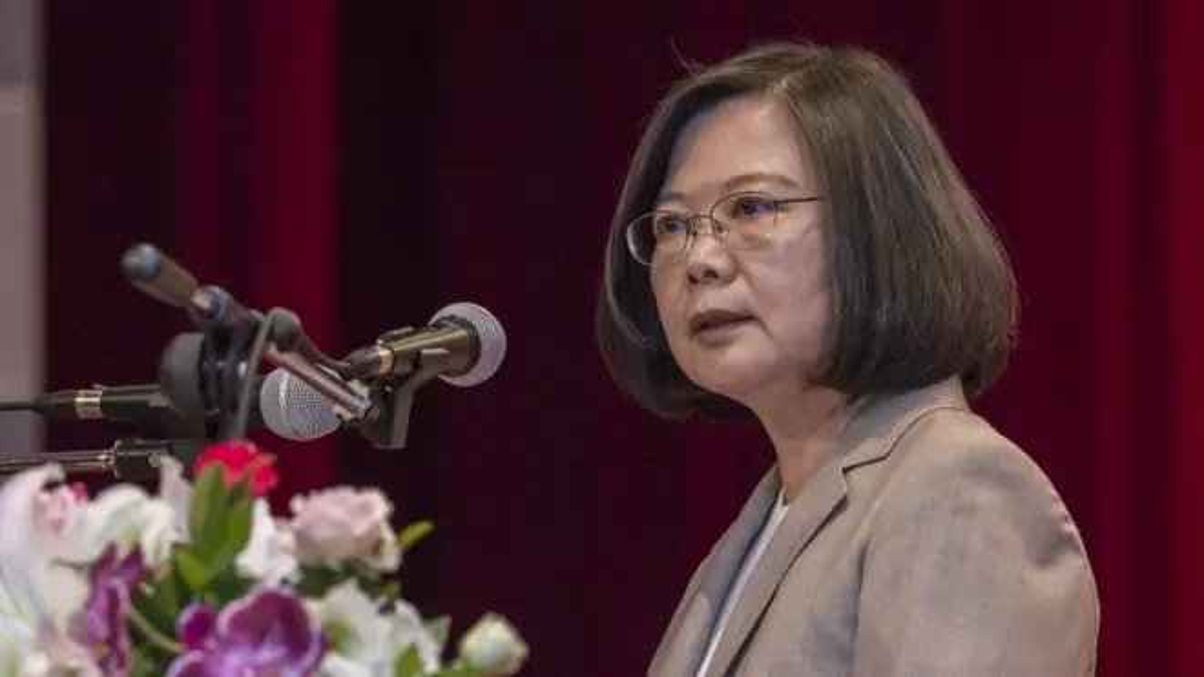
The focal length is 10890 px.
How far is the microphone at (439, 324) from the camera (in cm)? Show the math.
Opposite edges: (358, 363), (480, 305)
Real span parallel to the image plane ≈ 7.7 cm
Apparent span = √((480 - 358)² + (363 - 305)²) = 135 px
Depth = focal length · real span / apparent span = 10890 · 7.7 / 135 = 621.1 cm
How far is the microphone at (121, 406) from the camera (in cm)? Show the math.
Opposite edges: (0, 401), (215, 427)
Real span parallel to the image plane ≈ 12.3 cm
Apparent span = √((215 - 0)² + (427 - 401)²) = 217 px
Depth = focal length · real span / apparent span = 10890 · 12.3 / 217 = 617.3 cm
